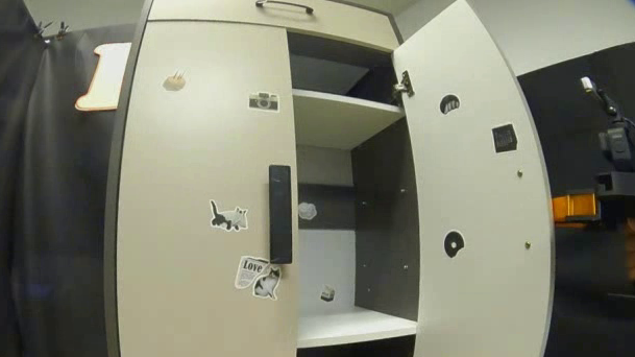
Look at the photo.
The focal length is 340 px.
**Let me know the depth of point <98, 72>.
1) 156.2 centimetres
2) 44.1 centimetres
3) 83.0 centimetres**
3) 83.0 centimetres

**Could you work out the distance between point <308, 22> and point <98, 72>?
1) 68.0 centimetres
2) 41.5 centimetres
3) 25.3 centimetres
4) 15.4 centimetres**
1) 68.0 centimetres

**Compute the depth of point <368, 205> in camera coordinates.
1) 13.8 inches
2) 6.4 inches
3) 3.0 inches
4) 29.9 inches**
4) 29.9 inches

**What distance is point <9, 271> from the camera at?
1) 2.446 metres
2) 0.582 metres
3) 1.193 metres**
2) 0.582 metres

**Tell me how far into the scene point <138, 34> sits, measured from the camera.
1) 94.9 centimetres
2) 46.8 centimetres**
2) 46.8 centimetres

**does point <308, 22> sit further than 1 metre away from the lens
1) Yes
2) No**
2) No

